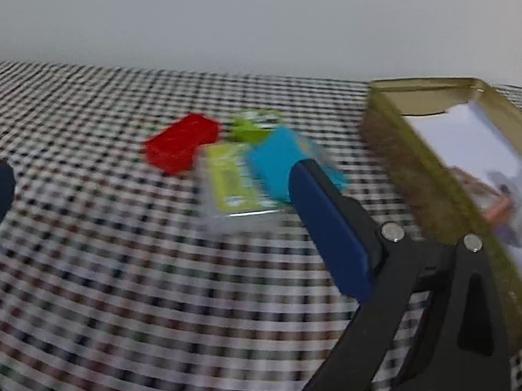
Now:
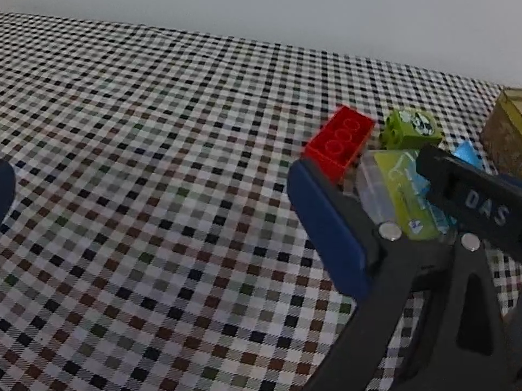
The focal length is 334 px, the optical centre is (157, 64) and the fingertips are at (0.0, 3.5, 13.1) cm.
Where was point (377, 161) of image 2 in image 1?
[209, 152]
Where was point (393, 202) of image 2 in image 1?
[218, 183]
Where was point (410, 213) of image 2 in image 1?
[232, 192]
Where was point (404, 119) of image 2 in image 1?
[247, 117]
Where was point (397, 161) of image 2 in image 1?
[228, 150]
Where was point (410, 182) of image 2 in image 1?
[238, 166]
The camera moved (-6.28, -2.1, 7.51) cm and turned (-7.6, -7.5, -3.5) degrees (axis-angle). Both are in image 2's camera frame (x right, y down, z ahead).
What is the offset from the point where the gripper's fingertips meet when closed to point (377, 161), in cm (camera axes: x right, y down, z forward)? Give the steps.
In image 1: (209, 152)
Lens distortion: too large to triangulate
Estimated depth ≈ 19.5 cm
Right of the camera ≈ 15.9 cm
Down from the camera ≈ 7.0 cm
Offset = (right, down, depth) - fingertips = (15.9, 7.0, 19.5) - (0.0, 3.5, 13.1) = (15.9, 3.5, 6.4) cm
Between the fingers? no
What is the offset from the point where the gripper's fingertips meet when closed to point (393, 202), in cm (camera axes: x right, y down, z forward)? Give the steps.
In image 1: (218, 183)
Lens distortion: too large to triangulate
Estimated depth ≈ 16.2 cm
Right of the camera ≈ 15.3 cm
Down from the camera ≈ 8.9 cm
Offset = (right, down, depth) - fingertips = (15.3, 8.9, 16.2) - (0.0, 3.5, 13.1) = (15.3, 5.4, 3.1) cm
Between the fingers? no
